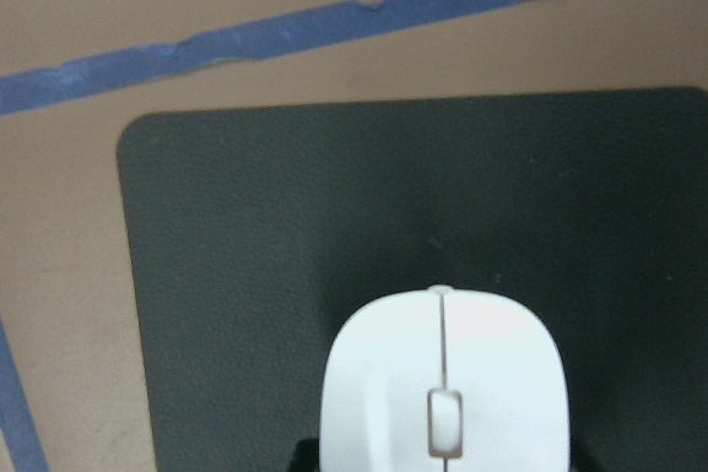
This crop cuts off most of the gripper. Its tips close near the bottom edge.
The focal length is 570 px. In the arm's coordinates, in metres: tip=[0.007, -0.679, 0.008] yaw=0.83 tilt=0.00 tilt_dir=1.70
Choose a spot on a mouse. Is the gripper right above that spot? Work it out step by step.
Mouse: pixel (446, 419)
Going straight down, the gripper lands at: (438, 469)
Gap right in the image ≈ 0.000 m
Gap up in the image ≈ 0.025 m
Image right, in the arm's axes = (cos(yaw), sin(yaw)) = (cos(0.83), sin(0.83)) = (0.675, 0.738)
Image up, in the arm's axes = (-sin(yaw), cos(yaw)) = (-0.738, 0.675)
Move = gap right * image right + gap up * image up = 0.000 * (0.675, 0.738) + 0.025 * (-0.738, 0.675) = (-0.018, 0.017) m
Target = tip + move = (0.007, -0.679) + (-0.018, 0.017) = (-0.011, -0.662) m
Length of the move = sqrt((-0.018)^2 + 0.017^2) = 0.025 m
Lined up (within 0.02 m)? 0.025 >= 0.02, so no
